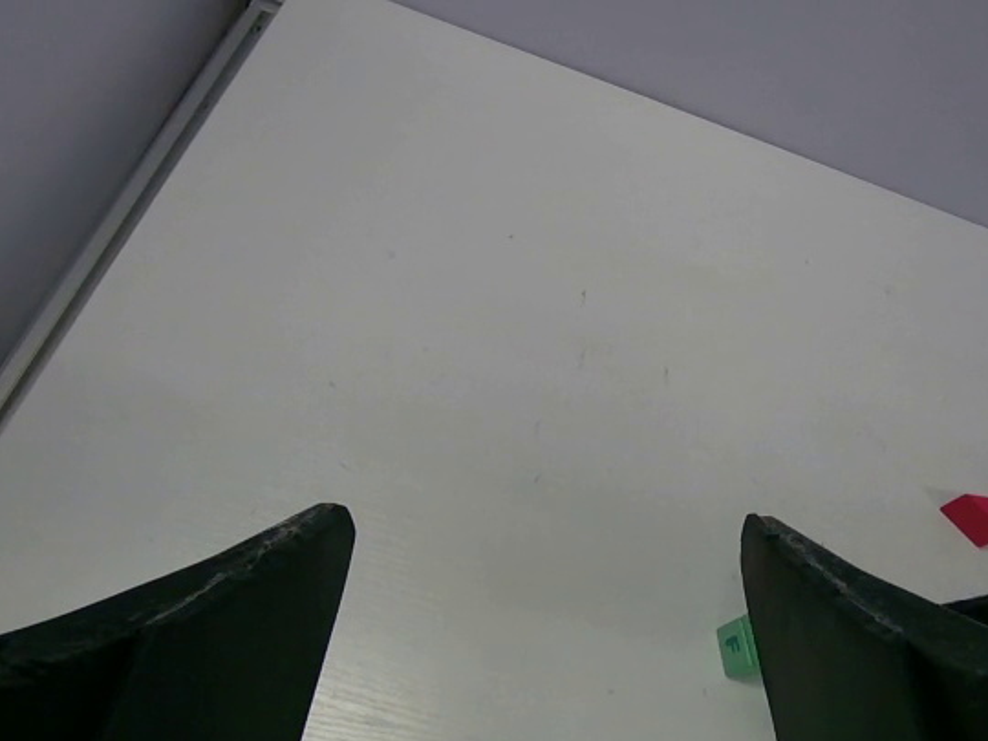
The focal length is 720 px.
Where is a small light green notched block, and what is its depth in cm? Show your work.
Pixel: (736, 635)
Edge pixels: (732, 620), (743, 676)
Apparent size = sqrt((743 - 732)^2 + (676 - 620)^2) = 57 px
True size ≈ 3.2 cm
Depth = focal length * true size / apparent size = 720 * 3.2 / 57 = 40.4 cm
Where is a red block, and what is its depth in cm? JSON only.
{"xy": [987, 520], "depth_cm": 52.5}
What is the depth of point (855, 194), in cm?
69.9
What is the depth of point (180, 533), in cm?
38.4
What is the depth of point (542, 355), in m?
0.504
